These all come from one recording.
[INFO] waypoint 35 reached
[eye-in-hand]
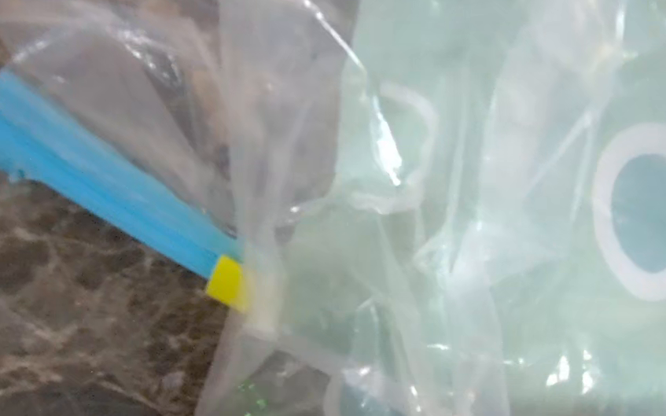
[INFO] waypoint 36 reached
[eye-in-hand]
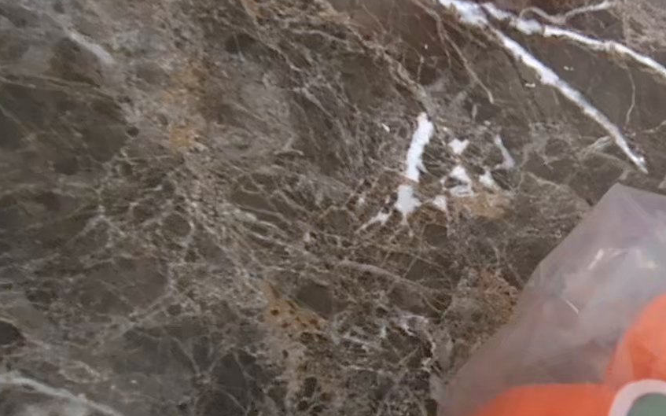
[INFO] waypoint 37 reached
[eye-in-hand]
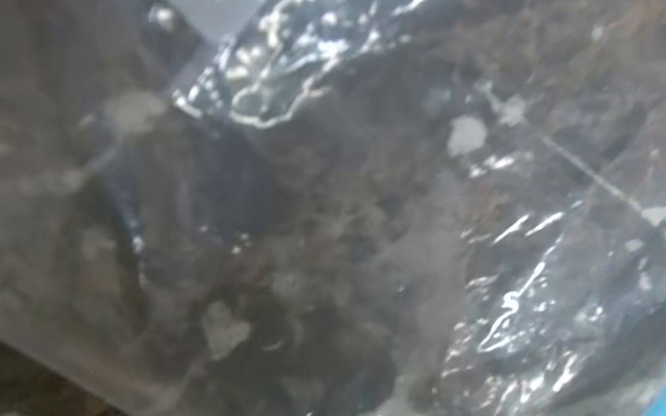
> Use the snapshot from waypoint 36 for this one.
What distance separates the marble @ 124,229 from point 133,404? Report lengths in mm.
I get 49 mm.
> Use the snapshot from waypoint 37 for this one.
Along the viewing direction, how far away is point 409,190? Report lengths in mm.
114 mm from the camera.
